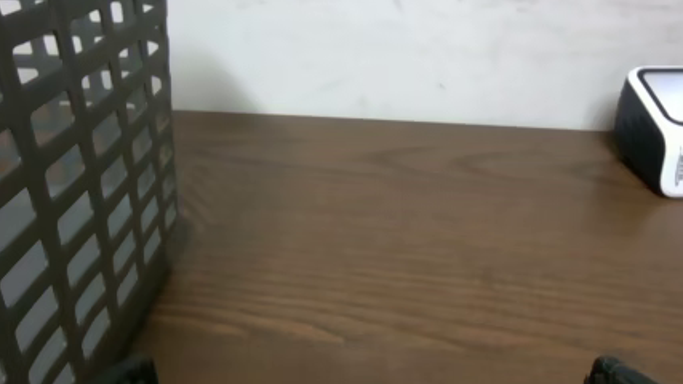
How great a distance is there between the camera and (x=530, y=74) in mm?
573

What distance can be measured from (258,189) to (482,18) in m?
0.30

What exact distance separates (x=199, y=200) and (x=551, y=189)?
1.057 feet

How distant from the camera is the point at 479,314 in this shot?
0.34 meters

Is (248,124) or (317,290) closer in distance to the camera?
(317,290)

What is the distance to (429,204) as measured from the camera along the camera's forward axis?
45.7 cm

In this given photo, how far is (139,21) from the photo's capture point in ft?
0.88

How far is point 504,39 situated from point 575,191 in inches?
7.44

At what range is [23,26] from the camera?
0.582 feet

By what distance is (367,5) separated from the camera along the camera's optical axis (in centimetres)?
56.0

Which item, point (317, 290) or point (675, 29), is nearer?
point (317, 290)

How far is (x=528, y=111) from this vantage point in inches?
23.41

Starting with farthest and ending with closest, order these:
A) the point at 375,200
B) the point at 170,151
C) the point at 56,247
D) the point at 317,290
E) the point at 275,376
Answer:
the point at 375,200 > the point at 317,290 > the point at 170,151 > the point at 275,376 > the point at 56,247

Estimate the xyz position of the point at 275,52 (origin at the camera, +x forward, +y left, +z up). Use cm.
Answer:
(59.9, 7.4, 15.9)

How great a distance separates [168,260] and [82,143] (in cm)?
18.5

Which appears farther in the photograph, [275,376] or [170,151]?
[170,151]

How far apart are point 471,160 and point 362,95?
0.519 ft

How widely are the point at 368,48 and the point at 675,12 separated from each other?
1.061ft

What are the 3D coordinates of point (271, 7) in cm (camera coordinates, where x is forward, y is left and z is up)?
(57.5, 7.6, 20.2)

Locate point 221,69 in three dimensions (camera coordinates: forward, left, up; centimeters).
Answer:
(61.7, 13.9, 14.3)

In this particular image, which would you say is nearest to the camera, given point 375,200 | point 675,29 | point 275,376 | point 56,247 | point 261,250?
point 56,247

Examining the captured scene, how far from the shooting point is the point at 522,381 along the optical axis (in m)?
0.29

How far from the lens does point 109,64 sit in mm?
241
